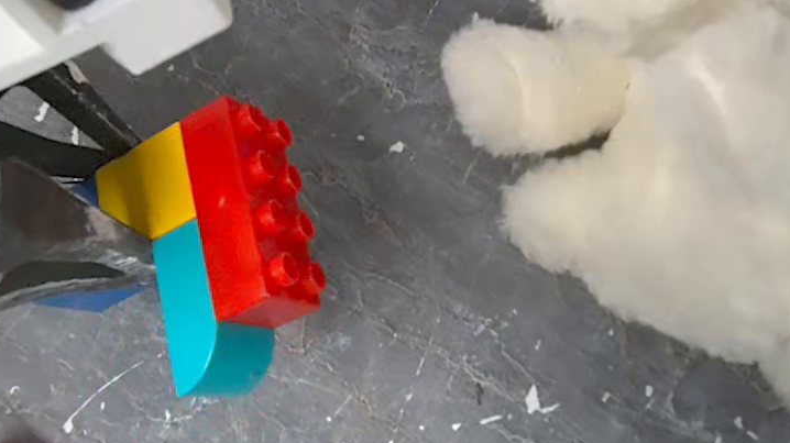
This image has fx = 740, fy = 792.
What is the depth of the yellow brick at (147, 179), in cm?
24.1
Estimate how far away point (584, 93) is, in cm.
25.4
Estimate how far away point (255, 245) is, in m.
0.208
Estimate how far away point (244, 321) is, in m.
0.213
